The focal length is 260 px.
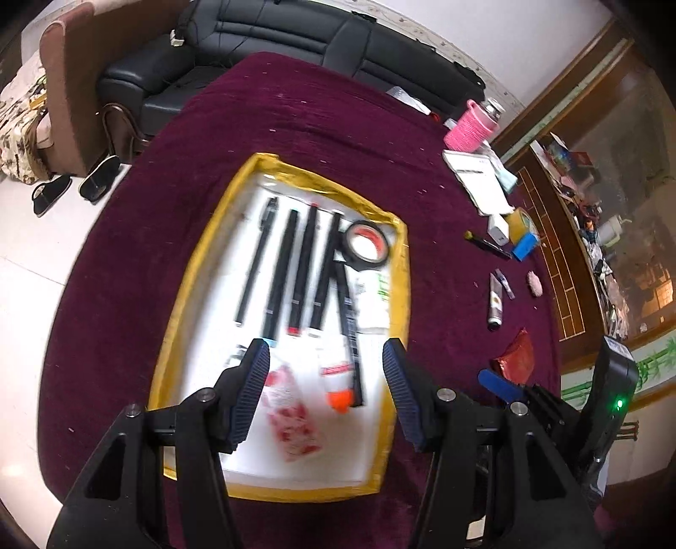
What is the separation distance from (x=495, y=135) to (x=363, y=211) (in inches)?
69.59

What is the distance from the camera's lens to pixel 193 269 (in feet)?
0.55

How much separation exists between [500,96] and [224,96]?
186.8 centimetres

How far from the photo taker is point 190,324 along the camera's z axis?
185 millimetres

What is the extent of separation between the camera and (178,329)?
155 mm

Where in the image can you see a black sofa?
(294, 38)

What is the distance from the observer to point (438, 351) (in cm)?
28.7

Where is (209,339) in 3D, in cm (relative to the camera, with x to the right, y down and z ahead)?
(-9.6, 5.1, 19.4)

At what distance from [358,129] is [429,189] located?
0.541 feet

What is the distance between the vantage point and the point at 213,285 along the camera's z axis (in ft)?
0.70

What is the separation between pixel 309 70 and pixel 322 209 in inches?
17.46

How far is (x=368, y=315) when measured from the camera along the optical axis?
24.5 centimetres

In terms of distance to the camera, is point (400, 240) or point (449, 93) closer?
point (400, 240)

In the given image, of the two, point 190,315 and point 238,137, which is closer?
point 190,315

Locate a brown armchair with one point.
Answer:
(71, 85)

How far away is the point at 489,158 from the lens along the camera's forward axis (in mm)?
546

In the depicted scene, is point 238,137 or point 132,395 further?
point 238,137

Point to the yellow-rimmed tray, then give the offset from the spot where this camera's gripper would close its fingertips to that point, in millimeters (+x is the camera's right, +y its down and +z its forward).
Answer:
(192, 270), offset (-95, -39, 37)

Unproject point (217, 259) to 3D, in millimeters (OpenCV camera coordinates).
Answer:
(-98, -16, 220)

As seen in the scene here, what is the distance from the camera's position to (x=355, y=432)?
0.21 m
